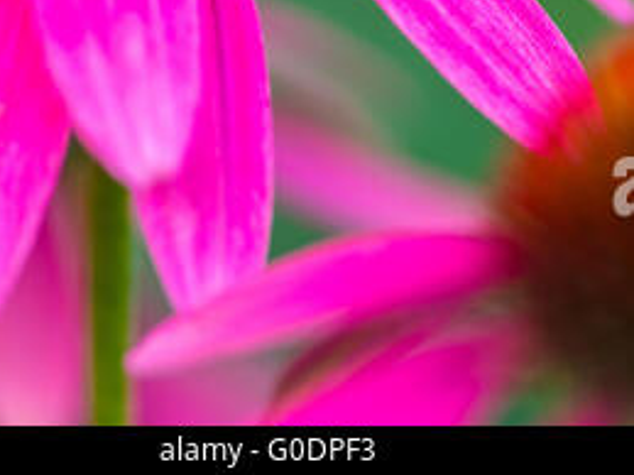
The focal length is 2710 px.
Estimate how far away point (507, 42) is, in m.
0.206
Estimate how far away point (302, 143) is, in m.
0.307
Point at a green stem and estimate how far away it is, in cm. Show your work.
Location: (108, 297)
Opposite edges: (96, 165), (108, 424)
Size in pixels = sqrt((108 - 96)^2 + (424 - 165)^2) = 259 px
Physical size ≈ 2.1 cm
Depth = focal length * physical size / size in pixels = 2710 * 2.1 / 259 = 22.0 cm
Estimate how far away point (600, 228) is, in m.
0.273
